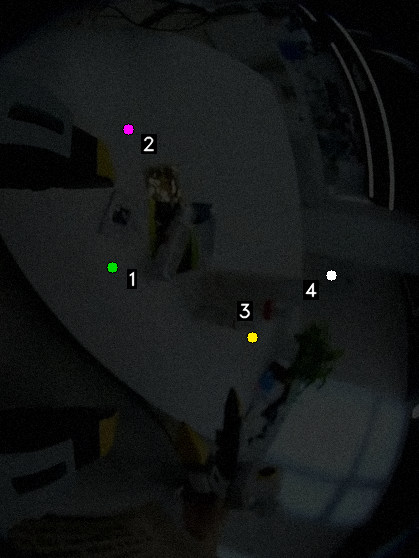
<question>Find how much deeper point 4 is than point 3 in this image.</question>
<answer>About 226.7 cm</answer>
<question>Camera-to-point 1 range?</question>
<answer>About 22.8 cm</answer>
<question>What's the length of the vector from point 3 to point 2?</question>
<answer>About 67.1 cm</answer>
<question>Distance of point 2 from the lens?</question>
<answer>About 20.0 cm</answer>
